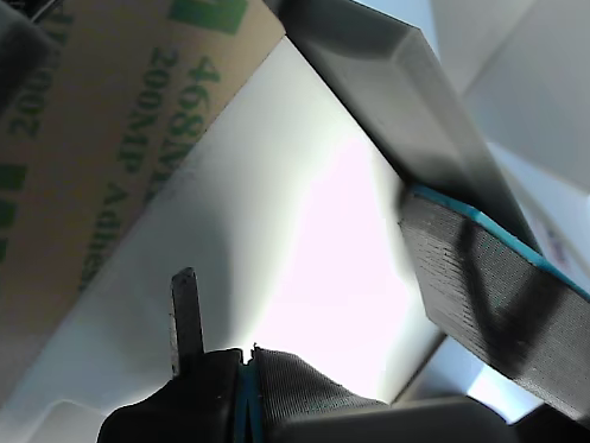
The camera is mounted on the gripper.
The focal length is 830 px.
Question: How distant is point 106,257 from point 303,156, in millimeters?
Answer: Between point 303,156 and point 106,257, the distance is 36 millimetres.

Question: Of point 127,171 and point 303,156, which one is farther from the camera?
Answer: Comparing point 303,156 with point 127,171, the object at greater depth is point 303,156.

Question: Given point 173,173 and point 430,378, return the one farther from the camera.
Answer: Comparing point 430,378 and point 173,173, the more distant object is point 430,378.

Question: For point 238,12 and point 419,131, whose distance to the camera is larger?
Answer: Of point 238,12 and point 419,131, the one farther from the camera is point 419,131.

